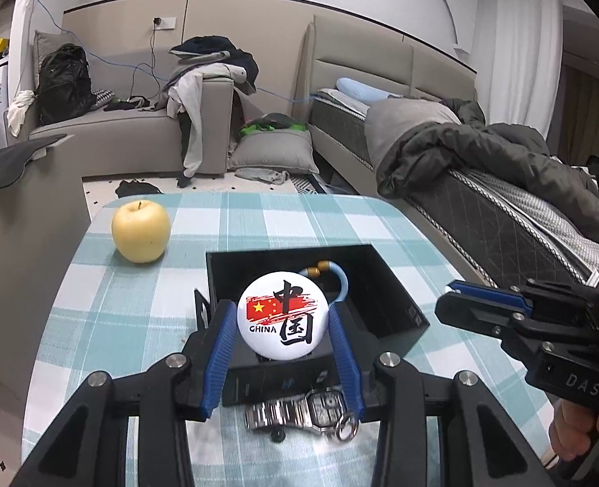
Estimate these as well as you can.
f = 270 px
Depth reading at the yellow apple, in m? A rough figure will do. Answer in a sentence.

The depth is 0.26 m.

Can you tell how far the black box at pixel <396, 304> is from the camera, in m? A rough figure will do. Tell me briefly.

About 0.25 m.

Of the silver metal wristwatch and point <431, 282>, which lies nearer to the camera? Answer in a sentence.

The silver metal wristwatch is closest.

